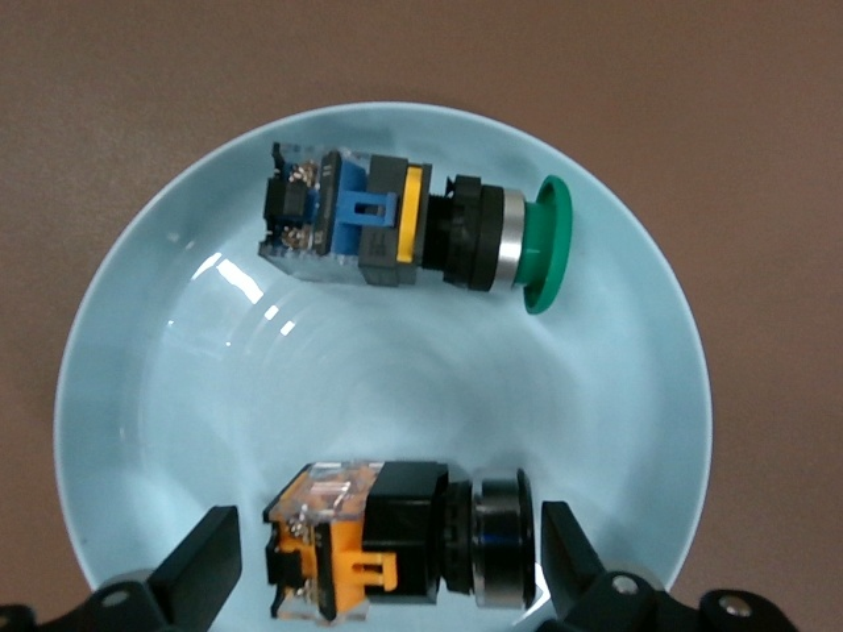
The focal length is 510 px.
| measured fingertip distance to the orange switch @ (x=395, y=540) | 4.5 cm |
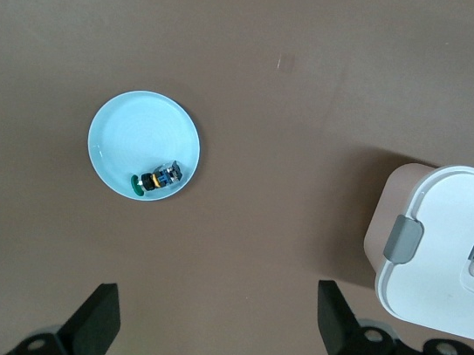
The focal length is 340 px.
| measured fingertip distance to the white box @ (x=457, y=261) | 42.4 cm |
